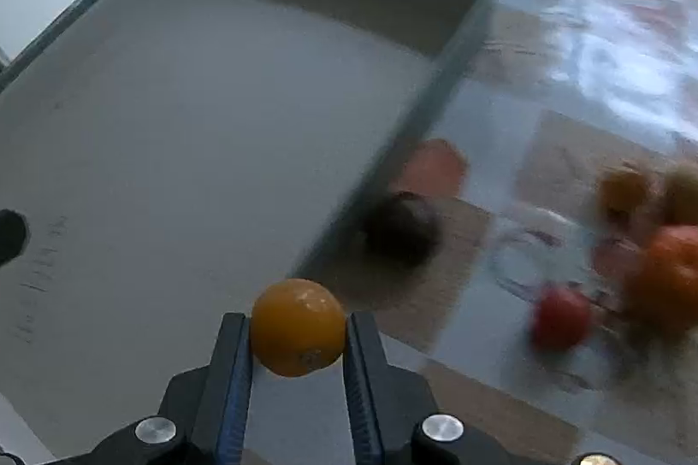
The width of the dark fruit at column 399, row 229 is 2.9 cm.
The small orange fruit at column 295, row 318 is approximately 2.1 cm in width.
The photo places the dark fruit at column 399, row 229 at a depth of 18.8 cm.
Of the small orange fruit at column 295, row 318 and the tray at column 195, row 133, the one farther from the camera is the tray.
